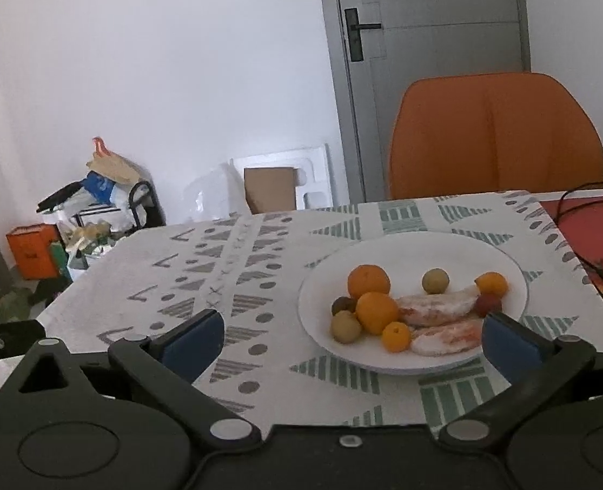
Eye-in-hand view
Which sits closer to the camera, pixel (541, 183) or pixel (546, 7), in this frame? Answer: Pixel (541, 183).
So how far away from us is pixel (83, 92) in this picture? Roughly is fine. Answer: 1.83 meters.
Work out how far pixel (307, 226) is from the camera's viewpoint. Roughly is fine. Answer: 0.59 meters.
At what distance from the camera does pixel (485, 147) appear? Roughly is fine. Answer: 0.78 meters.
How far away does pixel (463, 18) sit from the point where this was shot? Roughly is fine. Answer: 1.41 meters.
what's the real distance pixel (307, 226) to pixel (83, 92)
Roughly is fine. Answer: 1.89 meters.
